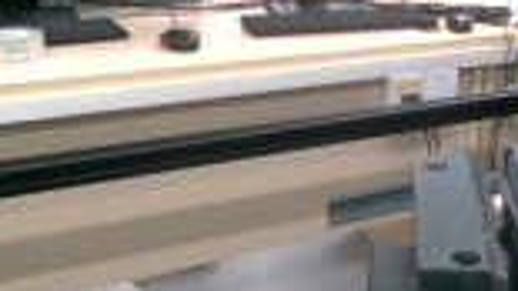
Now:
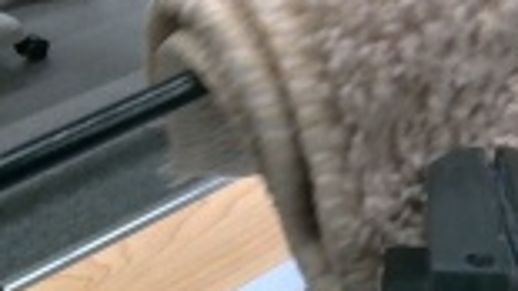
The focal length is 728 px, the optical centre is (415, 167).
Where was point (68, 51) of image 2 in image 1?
out of view
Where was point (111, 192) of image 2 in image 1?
out of view
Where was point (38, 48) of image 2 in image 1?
out of view
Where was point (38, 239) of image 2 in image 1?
out of view
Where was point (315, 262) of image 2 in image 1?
out of view
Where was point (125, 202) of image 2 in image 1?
out of view
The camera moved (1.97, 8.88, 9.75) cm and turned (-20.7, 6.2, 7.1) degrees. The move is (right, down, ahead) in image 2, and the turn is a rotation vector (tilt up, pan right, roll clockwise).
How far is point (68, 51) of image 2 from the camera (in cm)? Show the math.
Same point in image 1: out of view, so can't triangulate
Estimated depth ≈ 165.5 cm
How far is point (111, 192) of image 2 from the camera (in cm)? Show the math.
Same point in image 1: out of view, so can't triangulate
Estimated depth ≈ 133.1 cm
